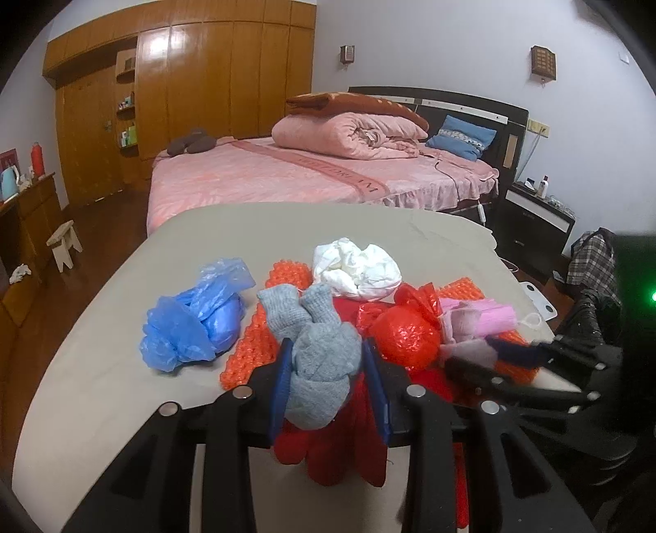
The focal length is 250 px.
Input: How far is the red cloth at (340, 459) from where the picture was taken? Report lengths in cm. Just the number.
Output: 11.5
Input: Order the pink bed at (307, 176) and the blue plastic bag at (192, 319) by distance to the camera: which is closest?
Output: blue plastic bag
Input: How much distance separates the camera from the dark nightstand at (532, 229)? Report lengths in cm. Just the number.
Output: 110.8
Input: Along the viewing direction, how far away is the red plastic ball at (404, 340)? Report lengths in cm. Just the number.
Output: 15.1
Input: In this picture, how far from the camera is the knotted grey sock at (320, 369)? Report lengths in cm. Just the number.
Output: 10.6
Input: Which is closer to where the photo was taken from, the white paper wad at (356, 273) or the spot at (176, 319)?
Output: spot at (176, 319)
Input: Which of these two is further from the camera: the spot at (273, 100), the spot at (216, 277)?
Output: spot at (273, 100)
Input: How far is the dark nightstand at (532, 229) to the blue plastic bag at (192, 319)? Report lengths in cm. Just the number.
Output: 165.5
